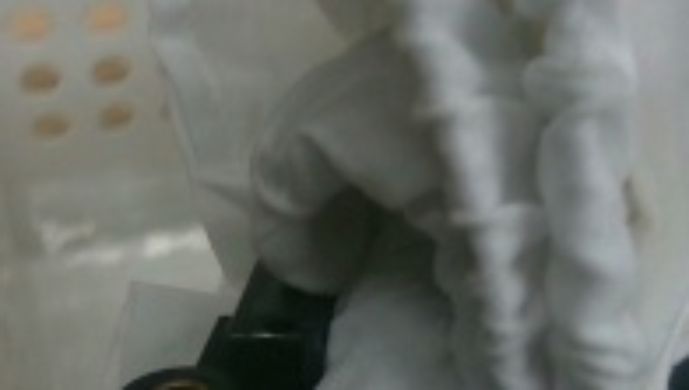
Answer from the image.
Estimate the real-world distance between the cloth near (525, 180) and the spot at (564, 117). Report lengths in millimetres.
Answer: 6 mm
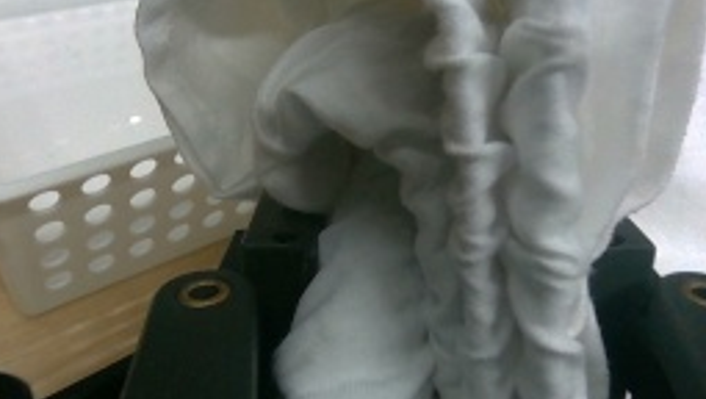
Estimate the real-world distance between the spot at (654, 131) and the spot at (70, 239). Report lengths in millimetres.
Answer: 180 mm
